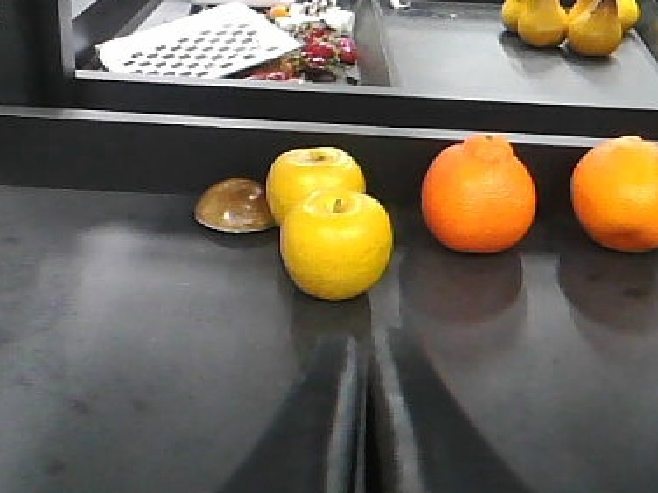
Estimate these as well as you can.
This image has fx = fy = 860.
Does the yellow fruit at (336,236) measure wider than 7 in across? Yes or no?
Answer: No.
